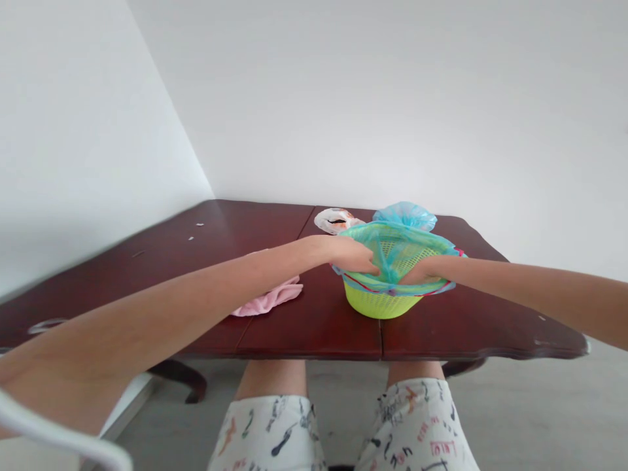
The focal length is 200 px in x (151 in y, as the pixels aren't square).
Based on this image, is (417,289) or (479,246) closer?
(417,289)

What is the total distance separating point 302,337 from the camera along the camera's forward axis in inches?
17.94

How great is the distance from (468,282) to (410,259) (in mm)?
237

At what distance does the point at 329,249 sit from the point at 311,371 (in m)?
0.883

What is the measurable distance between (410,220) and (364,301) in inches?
15.57

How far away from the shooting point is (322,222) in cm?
78.8

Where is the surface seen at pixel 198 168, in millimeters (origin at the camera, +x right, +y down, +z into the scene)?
(-512, -413, 1102)

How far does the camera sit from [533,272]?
19.4cm

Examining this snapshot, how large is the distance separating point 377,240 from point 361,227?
2.23 inches

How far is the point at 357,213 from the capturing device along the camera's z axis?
111.4 cm

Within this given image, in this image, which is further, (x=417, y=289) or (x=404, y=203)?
(x=404, y=203)

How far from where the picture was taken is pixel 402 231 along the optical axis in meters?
0.478

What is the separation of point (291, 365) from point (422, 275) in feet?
1.548

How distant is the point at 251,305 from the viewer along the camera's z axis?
0.514m

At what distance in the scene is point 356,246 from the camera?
35.3 centimetres

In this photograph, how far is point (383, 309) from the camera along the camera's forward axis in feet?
1.541

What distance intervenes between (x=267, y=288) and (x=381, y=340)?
0.329 metres

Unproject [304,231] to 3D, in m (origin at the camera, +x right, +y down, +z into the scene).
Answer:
(-0.035, -0.023, 0.876)

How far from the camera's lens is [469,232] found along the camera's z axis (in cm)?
85.9

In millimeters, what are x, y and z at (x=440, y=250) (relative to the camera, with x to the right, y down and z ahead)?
(281, 46, 408)
